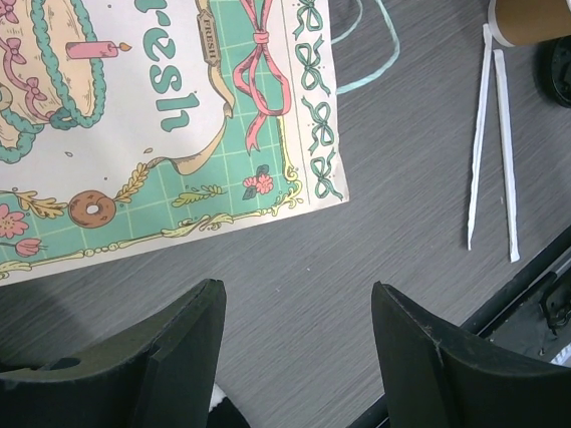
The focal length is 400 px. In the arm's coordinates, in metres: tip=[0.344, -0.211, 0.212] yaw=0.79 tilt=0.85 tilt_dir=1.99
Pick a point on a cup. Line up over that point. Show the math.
Cup: pixel (520, 21)
Going straight down, the gripper lands at: (210, 238)
Gap right in the picture ≈ 0.297 m
Gap up in the picture ≈ 0.207 m
Picture right, in the arm's axes = (cos(yaw), sin(yaw)) = (cos(0.79), sin(0.79)) = (0.704, 0.710)
Picture up, in the arm's axes = (-sin(yaw), cos(yaw)) = (-0.710, 0.704)
Move = gap right * picture right + gap up * picture up = 0.297 * (0.704, 0.710) + 0.207 * (-0.710, 0.704) = (0.062, 0.357) m
Goal = tip + move = (0.344, -0.211) + (0.062, 0.357) = (0.406, 0.146) m
Length of the move = sqrt(0.062^2 + 0.357^2) = 0.362 m
Lined up before moving (within 0.02 m)? 0.362 >= 0.02, so no
